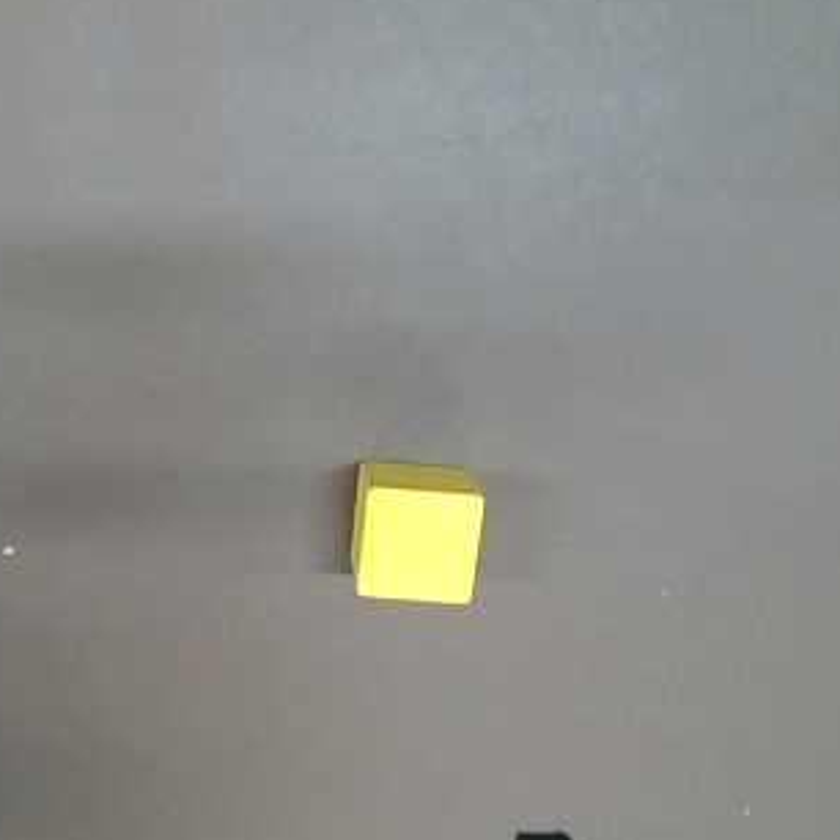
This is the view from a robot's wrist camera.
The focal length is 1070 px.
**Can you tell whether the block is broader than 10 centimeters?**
No

